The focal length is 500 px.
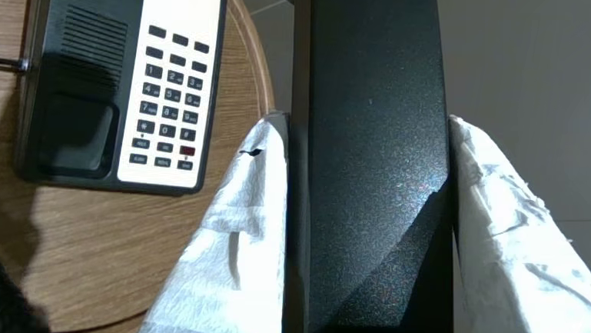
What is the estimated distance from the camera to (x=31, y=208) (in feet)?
1.27

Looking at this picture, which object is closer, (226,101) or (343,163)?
(343,163)

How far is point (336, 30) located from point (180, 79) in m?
0.34

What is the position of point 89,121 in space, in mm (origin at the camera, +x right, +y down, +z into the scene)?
(-152, -34, 376)

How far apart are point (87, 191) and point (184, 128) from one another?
0.10 meters

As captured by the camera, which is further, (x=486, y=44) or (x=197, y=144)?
(x=486, y=44)

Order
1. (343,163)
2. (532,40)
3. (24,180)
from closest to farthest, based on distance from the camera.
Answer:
(343,163) → (24,180) → (532,40)

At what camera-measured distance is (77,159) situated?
375 millimetres

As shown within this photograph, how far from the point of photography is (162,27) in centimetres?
41.2

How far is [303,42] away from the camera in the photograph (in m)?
0.11

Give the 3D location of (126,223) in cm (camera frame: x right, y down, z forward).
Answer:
(-14.8, 5.0, 44.5)

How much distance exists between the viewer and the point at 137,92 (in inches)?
15.66

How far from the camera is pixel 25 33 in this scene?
0.39m

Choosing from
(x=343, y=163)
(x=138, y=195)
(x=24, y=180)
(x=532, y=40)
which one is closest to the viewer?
(x=343, y=163)

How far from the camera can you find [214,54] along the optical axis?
0.45 metres

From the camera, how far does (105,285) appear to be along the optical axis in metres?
0.42

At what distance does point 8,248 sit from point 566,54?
2.453 feet

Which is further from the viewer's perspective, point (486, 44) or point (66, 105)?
point (486, 44)

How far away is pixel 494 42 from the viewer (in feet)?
2.62

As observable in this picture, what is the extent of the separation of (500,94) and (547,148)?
0.378 ft

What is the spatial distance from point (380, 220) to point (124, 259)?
39.0 cm

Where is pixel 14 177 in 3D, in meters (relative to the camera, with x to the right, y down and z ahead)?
(-0.209, 0.008, 0.379)

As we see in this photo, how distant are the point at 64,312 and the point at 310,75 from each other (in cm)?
37.1
